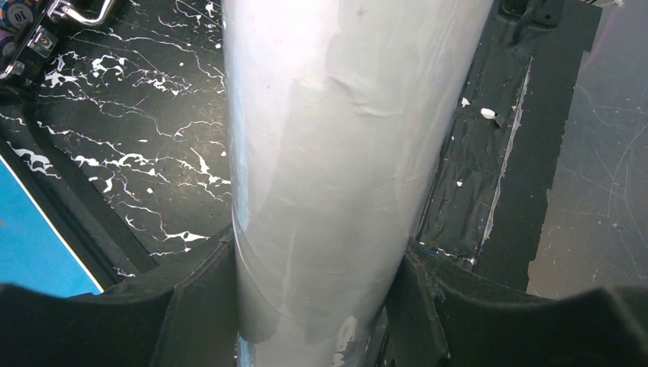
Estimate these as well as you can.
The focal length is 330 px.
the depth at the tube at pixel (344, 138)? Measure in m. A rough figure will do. Close to 0.07 metres.
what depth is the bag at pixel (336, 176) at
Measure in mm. Maybe 73 millimetres.
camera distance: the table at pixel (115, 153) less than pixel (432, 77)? No
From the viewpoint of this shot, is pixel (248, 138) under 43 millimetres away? No
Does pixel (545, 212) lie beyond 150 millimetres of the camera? Yes
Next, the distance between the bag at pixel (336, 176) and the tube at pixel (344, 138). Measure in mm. I get 9 millimetres.
